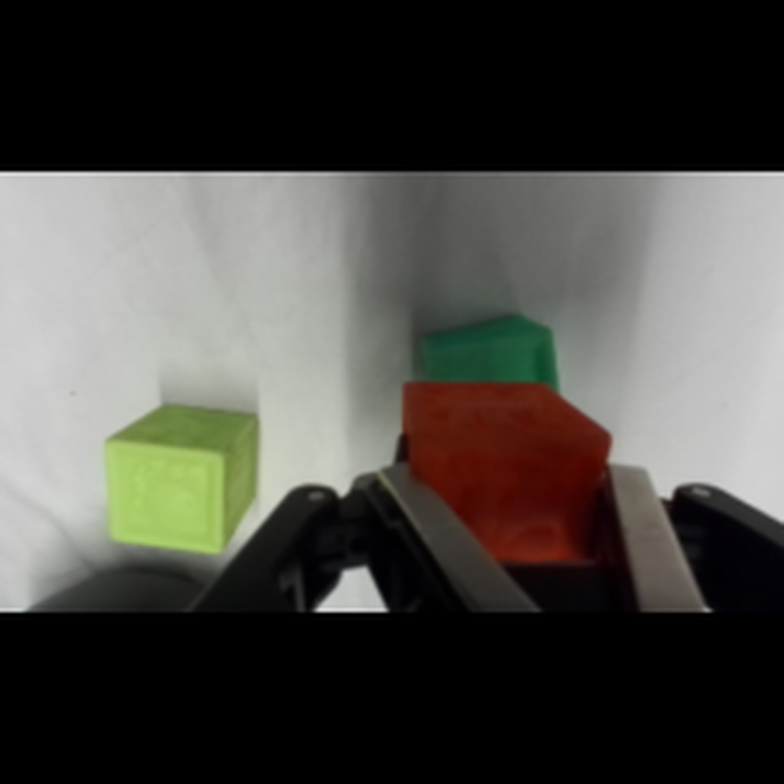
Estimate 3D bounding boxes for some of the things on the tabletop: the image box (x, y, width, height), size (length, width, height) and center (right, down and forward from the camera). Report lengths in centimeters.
- lime green block: [105, 406, 154, 147], [5.9, 5.8, 4.9], [-10.4, 4.2, 22.3] cm

